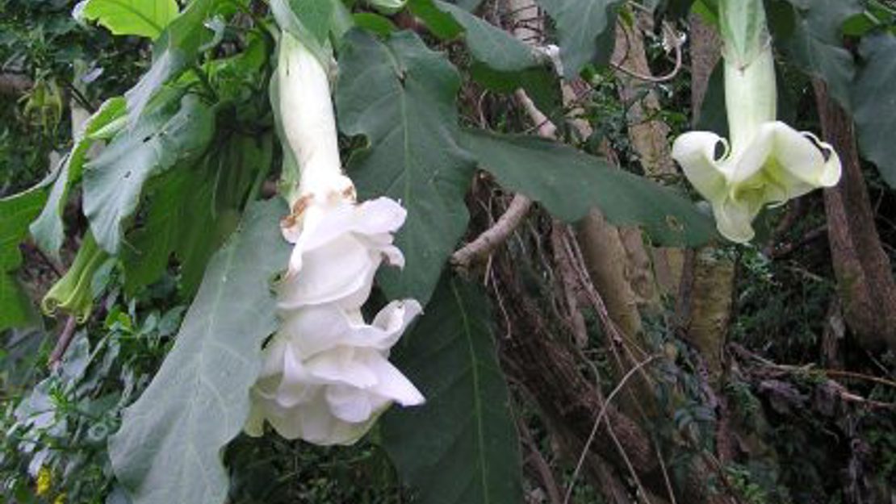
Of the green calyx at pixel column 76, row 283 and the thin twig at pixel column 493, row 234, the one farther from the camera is the thin twig.
